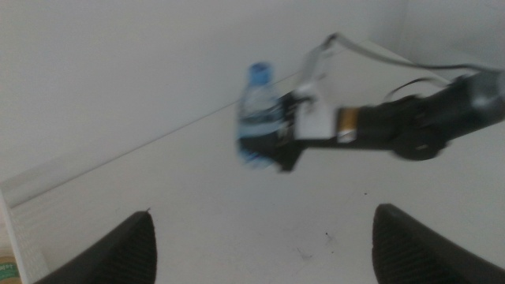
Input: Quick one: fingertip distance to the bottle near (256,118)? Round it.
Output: The separation between the fingertips and the bottle near (256,118) measures 14in.
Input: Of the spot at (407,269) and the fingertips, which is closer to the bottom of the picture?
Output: The spot at (407,269) is closer to the bottom edge than the fingertips.
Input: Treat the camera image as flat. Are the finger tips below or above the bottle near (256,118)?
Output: The finger tips appear below the bottle near (256,118) in the camera image.
